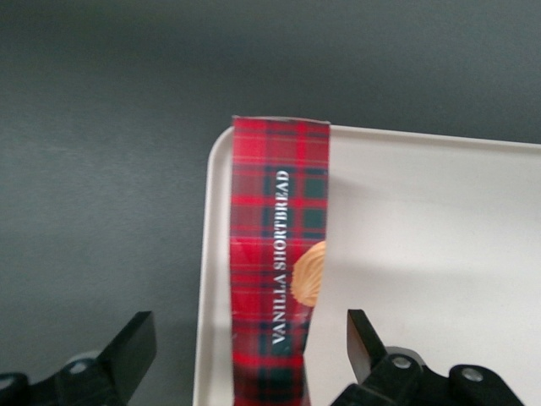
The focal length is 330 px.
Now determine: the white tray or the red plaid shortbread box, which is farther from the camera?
the white tray
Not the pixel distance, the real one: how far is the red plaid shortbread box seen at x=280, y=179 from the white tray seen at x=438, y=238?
about 17.4 centimeters
